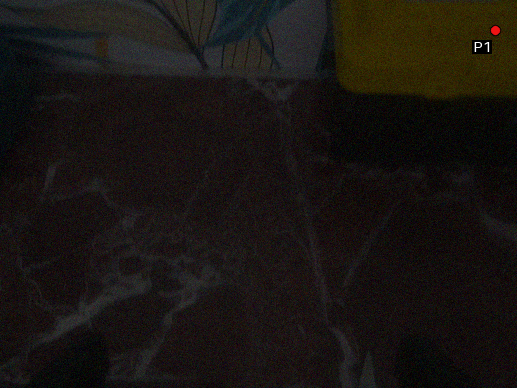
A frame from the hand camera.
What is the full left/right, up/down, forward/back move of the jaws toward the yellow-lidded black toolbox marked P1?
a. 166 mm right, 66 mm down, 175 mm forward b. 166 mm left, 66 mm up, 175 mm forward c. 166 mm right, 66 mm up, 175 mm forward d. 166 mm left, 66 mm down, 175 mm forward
c

